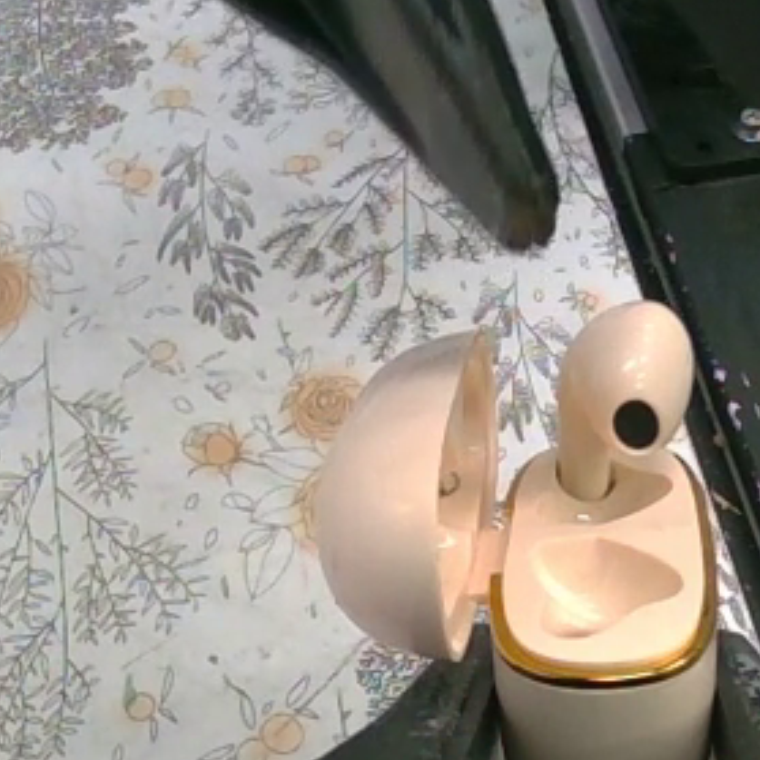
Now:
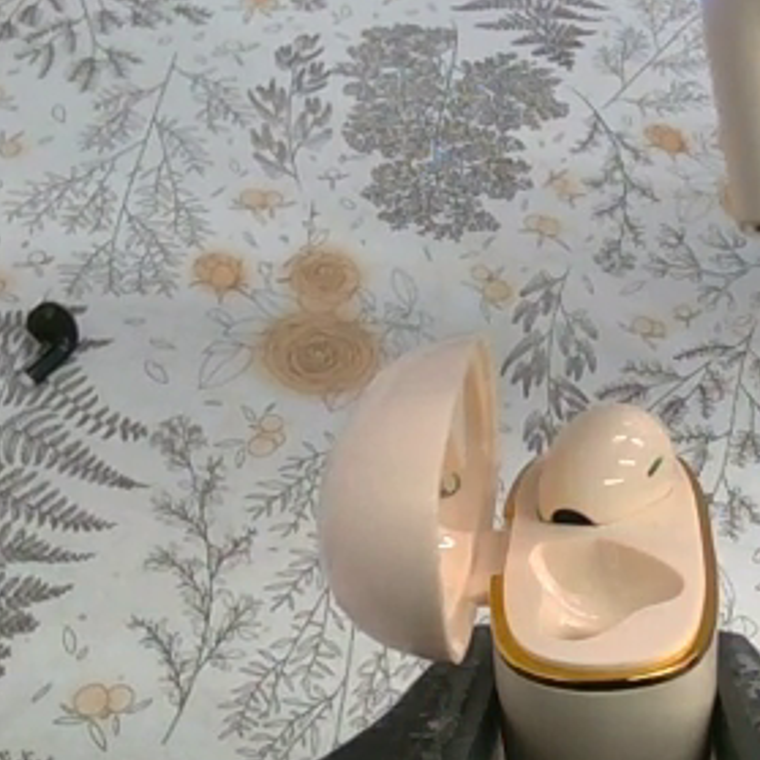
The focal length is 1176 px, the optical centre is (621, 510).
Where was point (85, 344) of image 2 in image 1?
out of view
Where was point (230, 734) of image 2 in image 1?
out of view
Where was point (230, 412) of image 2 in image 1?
out of view
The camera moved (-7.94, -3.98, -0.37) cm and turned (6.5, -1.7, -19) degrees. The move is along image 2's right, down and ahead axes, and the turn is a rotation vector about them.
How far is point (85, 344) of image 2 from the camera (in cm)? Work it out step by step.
Same point in image 1: out of view, so can't triangulate
Depth ≈ 41.3 cm
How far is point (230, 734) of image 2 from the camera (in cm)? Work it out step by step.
Same point in image 1: out of view, so can't triangulate
Depth ≈ 33.9 cm
